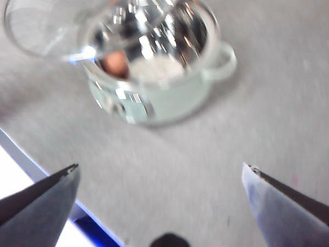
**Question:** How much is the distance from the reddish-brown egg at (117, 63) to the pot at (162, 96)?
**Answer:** 13.1 cm

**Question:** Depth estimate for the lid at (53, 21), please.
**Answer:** 63.5 cm

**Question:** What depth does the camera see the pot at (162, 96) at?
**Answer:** 38.0 cm

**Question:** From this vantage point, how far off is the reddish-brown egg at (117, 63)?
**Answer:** 45.4 cm

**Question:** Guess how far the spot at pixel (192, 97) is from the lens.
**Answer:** 41.5 cm

